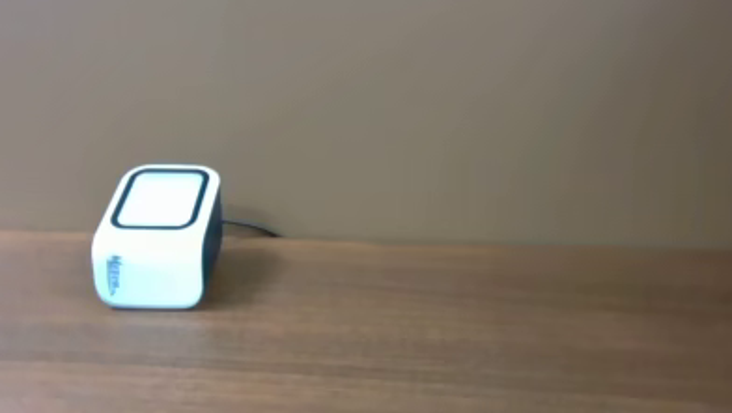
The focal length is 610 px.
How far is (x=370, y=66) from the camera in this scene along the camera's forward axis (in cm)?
58.9

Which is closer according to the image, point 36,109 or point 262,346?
point 262,346

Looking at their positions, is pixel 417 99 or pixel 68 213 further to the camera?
pixel 68 213

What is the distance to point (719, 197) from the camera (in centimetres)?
62.1

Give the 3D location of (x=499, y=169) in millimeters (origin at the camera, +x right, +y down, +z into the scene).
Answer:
(136, -37, 620)

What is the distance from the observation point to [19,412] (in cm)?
37.9

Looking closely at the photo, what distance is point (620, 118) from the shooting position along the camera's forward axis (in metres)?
0.60

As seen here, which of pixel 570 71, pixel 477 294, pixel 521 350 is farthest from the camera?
pixel 570 71

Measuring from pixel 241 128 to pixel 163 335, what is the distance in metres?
0.23

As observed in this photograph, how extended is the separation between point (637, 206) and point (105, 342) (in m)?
0.52

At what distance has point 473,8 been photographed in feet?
1.86

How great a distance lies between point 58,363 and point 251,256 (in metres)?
0.21

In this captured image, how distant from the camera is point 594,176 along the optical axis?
61.9 cm

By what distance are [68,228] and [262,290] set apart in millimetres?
261

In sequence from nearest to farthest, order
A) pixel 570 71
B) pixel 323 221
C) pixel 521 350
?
pixel 521 350 < pixel 570 71 < pixel 323 221

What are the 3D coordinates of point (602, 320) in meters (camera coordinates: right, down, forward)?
(0.199, 0.096, 0.499)

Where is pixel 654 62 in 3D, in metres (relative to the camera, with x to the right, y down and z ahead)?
(0.275, -0.136, 0.579)

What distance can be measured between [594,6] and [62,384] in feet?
1.77

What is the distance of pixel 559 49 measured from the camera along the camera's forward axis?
1.897 ft

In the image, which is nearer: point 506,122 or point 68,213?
point 506,122

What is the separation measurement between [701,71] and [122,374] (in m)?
0.57

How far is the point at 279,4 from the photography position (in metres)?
0.57

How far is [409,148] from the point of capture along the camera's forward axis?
615 millimetres
